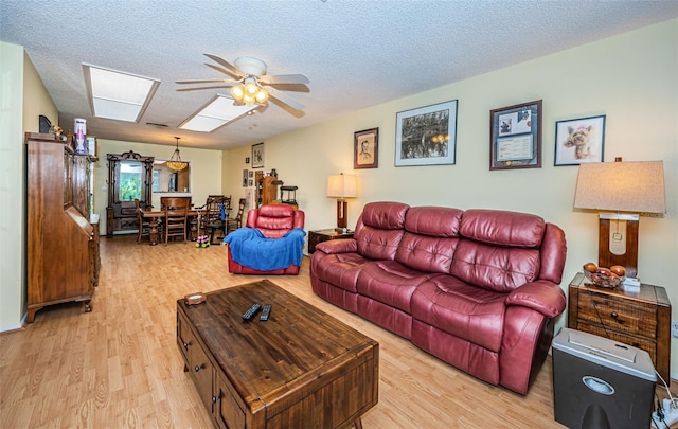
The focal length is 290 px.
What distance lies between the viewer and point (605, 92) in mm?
2207

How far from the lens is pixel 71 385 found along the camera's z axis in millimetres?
1805

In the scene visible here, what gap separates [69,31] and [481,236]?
3.66 m

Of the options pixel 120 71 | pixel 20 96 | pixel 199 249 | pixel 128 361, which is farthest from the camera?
pixel 199 249

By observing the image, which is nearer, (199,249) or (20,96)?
(20,96)

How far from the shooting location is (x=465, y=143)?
120 inches

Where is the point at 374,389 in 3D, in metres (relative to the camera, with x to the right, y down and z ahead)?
(0.19, 0.91, 1.50)

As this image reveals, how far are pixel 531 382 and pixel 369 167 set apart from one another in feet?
9.65

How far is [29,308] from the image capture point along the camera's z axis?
8.32 feet

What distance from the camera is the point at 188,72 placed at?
114 inches

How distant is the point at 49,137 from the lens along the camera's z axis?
2.58 meters

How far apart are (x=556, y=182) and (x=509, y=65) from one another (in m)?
1.17

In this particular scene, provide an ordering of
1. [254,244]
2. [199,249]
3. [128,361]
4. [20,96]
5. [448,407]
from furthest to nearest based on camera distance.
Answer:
[199,249] > [254,244] > [20,96] > [128,361] > [448,407]

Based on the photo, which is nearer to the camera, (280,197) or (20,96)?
(20,96)

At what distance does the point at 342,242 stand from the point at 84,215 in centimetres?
307

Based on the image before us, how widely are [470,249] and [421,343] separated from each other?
942 mm

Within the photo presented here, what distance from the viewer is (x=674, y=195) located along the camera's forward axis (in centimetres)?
196

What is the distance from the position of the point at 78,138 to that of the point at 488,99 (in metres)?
4.45

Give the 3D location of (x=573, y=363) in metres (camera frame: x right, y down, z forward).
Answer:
(1.26, 0.80, 1.54)

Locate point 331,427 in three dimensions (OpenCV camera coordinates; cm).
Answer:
(-4, 97, 131)

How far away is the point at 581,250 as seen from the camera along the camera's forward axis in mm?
2338

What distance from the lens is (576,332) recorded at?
1712mm
